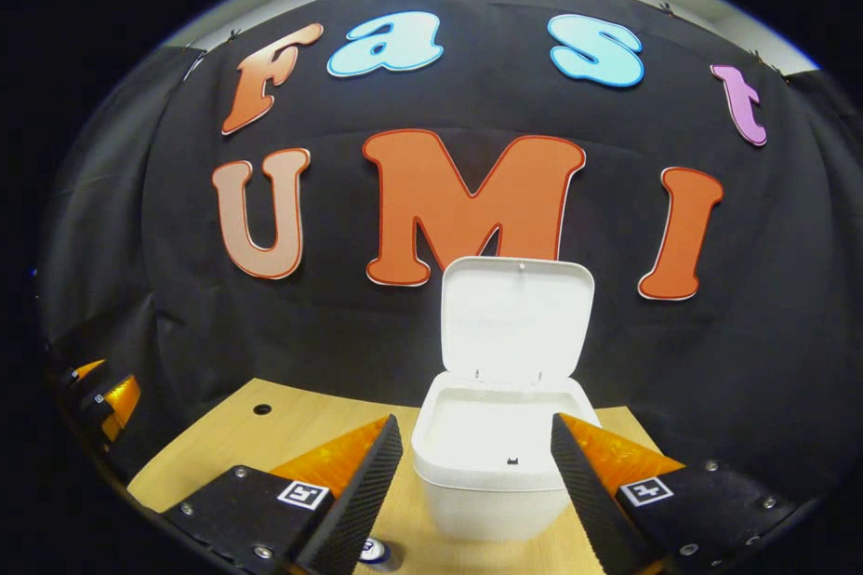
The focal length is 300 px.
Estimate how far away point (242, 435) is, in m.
0.45
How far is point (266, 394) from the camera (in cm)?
62.5
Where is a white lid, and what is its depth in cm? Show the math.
Location: (516, 305)
Edges: (442, 316), (587, 324)
Span in pixels = √((587 − 442)² + (324 − 316)²) = 145 px
True span ≈ 18.8 cm
Depth = focal length × true span / span in pixels = 300 × 18.8 / 145 = 38.9 cm
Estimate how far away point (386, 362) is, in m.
0.60
